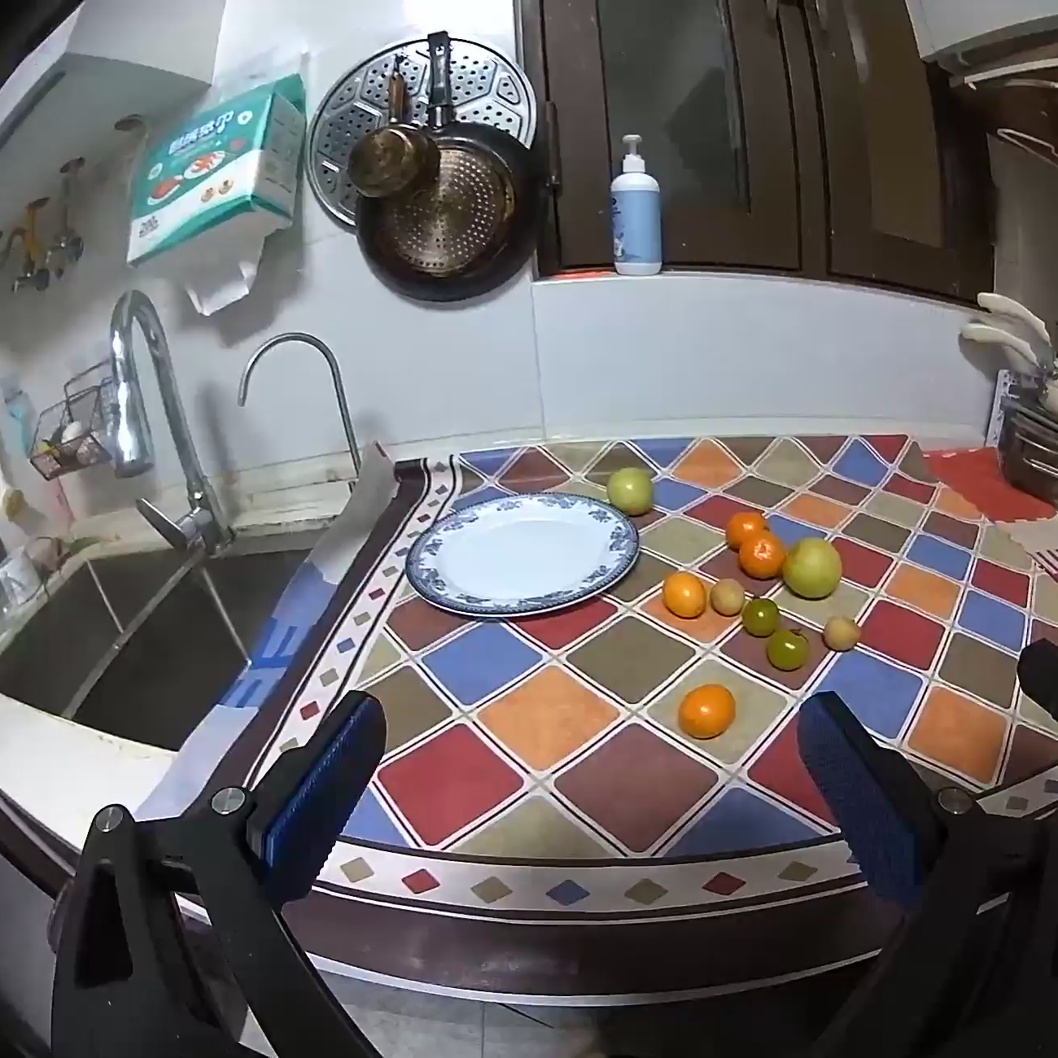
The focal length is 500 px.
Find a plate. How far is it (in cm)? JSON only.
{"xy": [508, 556], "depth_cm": 46.9}
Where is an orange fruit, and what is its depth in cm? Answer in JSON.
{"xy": [707, 710], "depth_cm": 27.3}
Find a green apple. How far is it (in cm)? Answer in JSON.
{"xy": [810, 570], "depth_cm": 36.8}
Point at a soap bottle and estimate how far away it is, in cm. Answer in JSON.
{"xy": [635, 192], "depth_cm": 47.3}
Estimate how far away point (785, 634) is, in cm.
32.1
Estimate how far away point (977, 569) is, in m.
0.398
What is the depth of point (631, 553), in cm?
43.8
